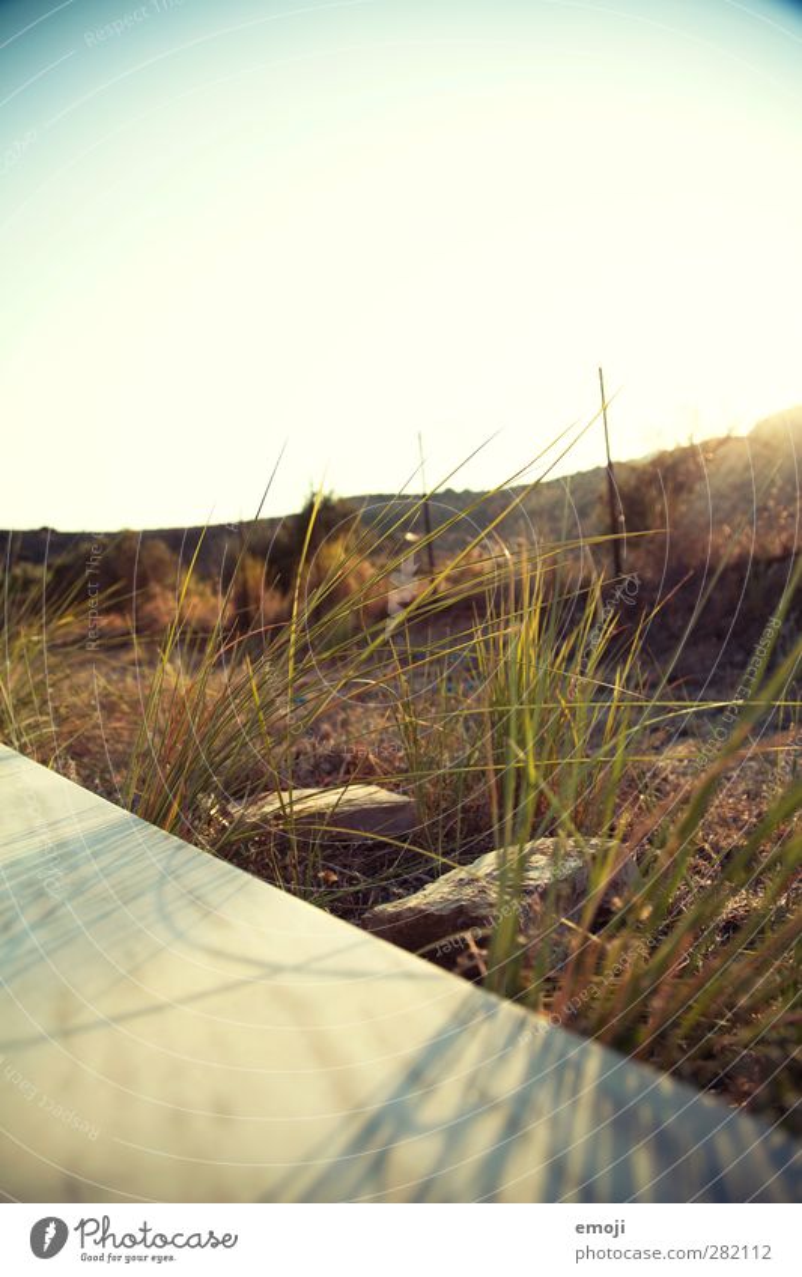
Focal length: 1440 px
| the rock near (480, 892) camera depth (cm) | 159.0 |
